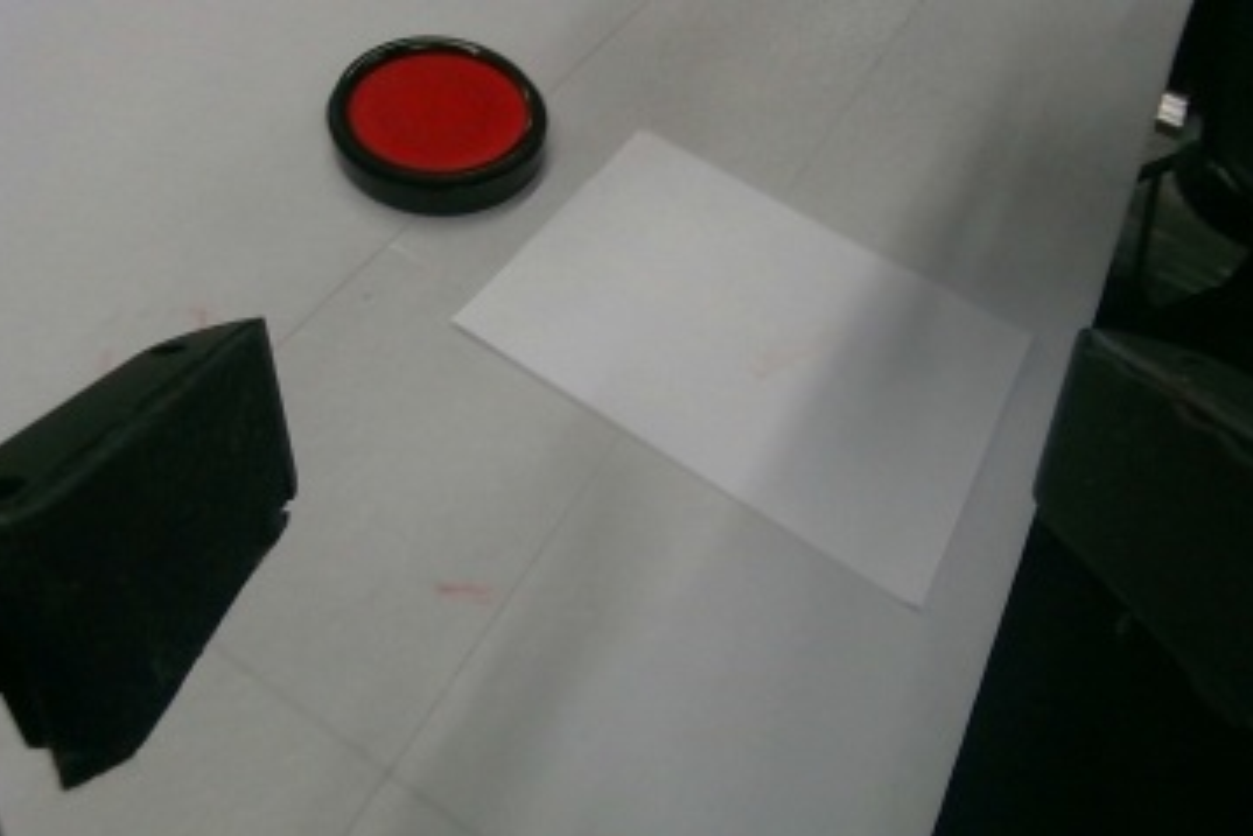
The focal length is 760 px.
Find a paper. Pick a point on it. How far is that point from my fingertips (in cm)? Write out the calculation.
Where the fingertips would meet: pixel (646, 387), depth: about 10.8 cm
Paper: pixel (747, 351), depth: about 22.5 cm
Ahead = object depth - fingertip depth = 22.5 - 10.8 = 11.7 cm
Right of the fingertips: about 3.5 cm
Down from the fingertips: about -1.6 cm
Total distance = sqrt(ahead^2 + right^2 + down^2) = sqrt(11.7^2 + 3.5^2 + (-1.6)^2) = 12.3 cm
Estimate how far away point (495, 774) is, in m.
0.162
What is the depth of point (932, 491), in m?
0.210
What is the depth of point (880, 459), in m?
0.213
